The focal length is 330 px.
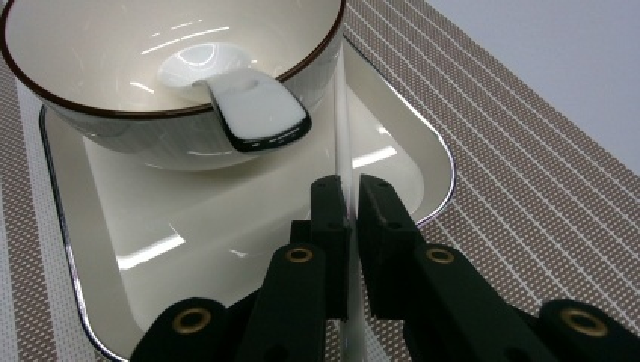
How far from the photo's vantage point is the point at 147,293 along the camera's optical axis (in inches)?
4.97

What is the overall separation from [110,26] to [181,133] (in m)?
0.088

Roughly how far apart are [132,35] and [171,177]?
67mm

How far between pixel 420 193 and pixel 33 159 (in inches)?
7.30

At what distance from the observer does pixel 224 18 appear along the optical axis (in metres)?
0.163

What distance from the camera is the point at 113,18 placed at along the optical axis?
0.141 metres

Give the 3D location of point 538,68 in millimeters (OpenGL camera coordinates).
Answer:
(132, 68, -196)

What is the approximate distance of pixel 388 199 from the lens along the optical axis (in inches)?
3.49

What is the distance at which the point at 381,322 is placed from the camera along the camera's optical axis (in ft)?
0.378

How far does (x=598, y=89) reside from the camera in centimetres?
18.8

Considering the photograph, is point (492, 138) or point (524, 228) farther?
point (492, 138)

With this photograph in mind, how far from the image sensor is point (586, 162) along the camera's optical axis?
16.2cm

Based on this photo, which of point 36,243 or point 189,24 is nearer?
point 36,243

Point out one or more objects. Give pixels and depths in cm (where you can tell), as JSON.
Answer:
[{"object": "chopstick", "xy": [340, 119]}, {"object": "bowl", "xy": [91, 83], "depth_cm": 12.9}]

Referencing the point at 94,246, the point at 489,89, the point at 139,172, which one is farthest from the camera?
the point at 489,89

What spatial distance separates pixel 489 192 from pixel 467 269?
10.0cm

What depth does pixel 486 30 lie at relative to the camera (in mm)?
213

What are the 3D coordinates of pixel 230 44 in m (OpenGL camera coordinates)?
(-0.046, 0.070, -0.166)
